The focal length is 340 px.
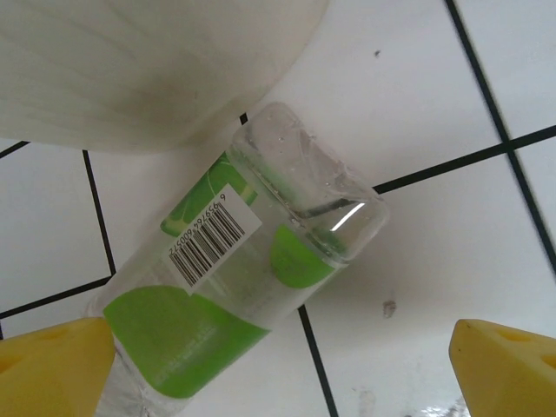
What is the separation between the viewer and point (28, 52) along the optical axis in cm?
8.1

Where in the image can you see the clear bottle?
[252, 261]

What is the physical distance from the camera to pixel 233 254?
0.103 meters

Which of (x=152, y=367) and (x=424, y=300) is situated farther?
(x=424, y=300)

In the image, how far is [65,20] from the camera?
76 mm

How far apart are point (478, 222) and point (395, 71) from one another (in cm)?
7.1

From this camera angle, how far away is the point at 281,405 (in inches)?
6.20

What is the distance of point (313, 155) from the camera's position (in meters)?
0.116

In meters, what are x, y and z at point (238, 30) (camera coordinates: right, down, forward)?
(-0.012, -0.057, 0.109)

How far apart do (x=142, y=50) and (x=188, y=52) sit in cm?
1.5

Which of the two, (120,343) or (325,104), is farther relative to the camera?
(325,104)

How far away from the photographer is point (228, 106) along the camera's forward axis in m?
0.152

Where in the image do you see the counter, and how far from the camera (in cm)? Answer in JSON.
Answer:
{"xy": [452, 113], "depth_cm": 13.7}

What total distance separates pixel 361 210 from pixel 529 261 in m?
0.075

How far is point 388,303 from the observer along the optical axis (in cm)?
14.4

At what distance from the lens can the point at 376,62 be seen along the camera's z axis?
147mm

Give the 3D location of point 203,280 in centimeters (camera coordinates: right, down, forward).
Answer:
(-2.2, 2.1, 10.6)
